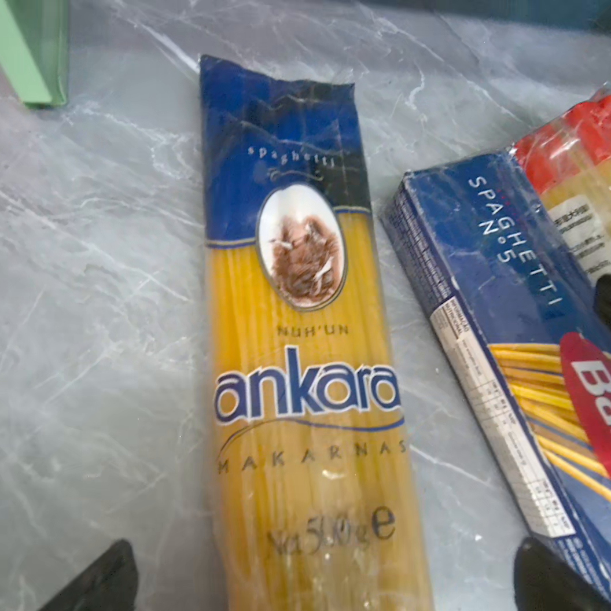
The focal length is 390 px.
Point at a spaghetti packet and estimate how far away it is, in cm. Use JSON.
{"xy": [316, 504], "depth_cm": 12.8}
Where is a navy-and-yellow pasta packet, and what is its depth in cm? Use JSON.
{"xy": [602, 461], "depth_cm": 14.6}
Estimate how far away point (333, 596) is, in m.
0.120
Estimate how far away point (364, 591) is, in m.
0.123
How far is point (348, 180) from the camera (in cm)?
17.9
